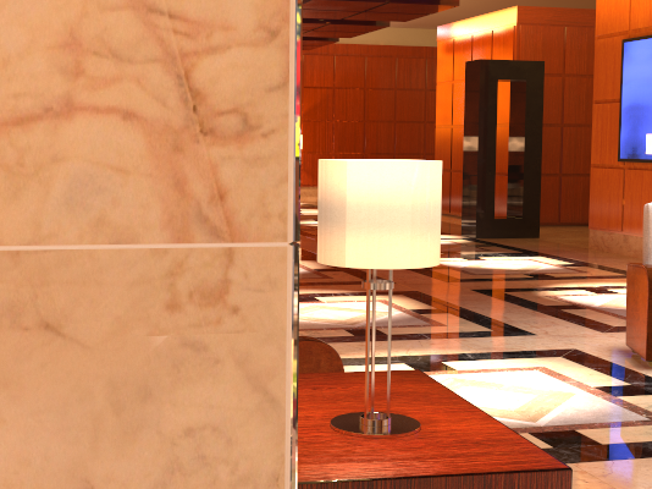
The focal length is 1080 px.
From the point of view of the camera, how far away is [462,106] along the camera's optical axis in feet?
63.3

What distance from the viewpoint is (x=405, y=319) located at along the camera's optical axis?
322 inches

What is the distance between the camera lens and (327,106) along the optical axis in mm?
26475

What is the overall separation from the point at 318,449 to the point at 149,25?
1.74 meters

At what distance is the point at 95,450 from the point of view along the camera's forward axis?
126 cm

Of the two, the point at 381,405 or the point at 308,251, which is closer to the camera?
the point at 381,405

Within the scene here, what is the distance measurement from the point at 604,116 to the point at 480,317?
6061mm

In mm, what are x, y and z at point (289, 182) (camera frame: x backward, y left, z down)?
(-1294, 43, -74)

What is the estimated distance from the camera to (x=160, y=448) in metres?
1.28

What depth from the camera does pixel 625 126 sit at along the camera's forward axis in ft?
42.7

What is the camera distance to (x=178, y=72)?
124cm

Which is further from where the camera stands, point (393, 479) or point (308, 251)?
point (308, 251)

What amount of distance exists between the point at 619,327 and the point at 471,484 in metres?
5.69

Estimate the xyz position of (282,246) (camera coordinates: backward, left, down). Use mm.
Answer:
(-1297, 52, 2)

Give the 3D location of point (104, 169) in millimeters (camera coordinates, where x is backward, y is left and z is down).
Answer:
(-1228, 254, -86)

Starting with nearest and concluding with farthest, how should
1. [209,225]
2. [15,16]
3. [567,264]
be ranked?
[15,16]
[209,225]
[567,264]

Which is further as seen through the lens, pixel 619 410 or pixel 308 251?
pixel 308 251

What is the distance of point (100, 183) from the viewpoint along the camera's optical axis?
1.23 m

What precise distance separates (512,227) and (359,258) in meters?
12.9

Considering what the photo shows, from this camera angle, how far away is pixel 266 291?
1.30 metres

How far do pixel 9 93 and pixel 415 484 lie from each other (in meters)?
1.66

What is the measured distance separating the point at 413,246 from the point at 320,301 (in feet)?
20.5

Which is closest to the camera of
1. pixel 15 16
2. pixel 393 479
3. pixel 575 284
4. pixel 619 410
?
pixel 15 16
